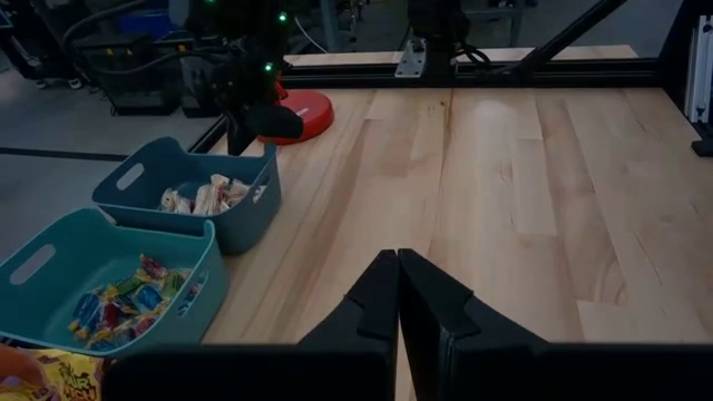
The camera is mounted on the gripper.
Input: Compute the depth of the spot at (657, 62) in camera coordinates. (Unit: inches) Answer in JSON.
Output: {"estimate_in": 22.7}
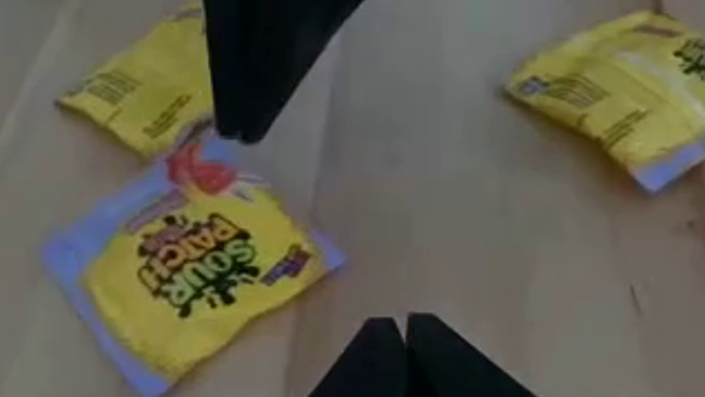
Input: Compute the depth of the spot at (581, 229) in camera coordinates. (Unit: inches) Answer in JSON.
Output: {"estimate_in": 9.8}
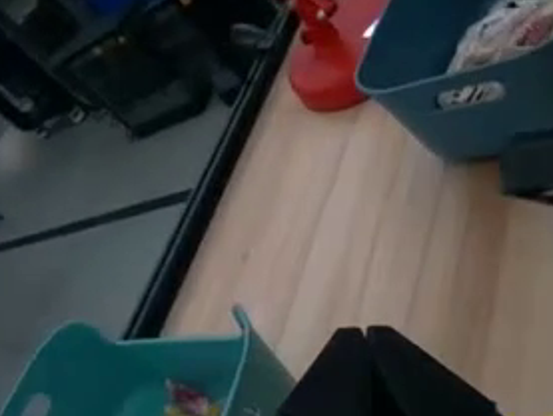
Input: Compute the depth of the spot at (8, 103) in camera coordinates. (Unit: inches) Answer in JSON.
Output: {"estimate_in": 163.4}
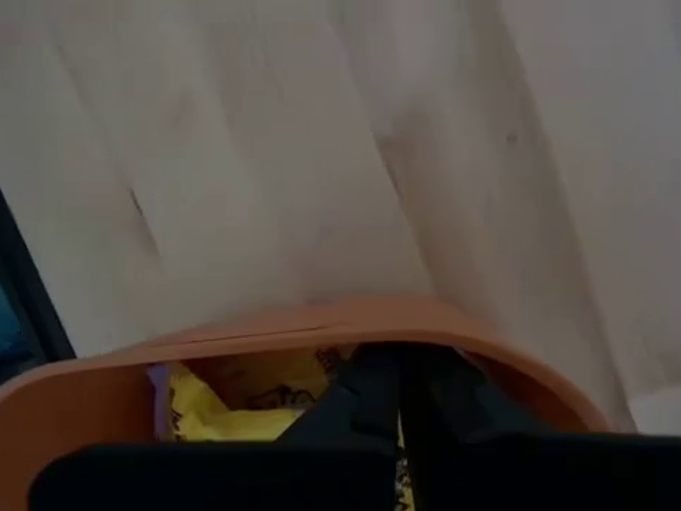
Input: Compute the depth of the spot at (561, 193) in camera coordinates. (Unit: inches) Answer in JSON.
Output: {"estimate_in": 5.7}
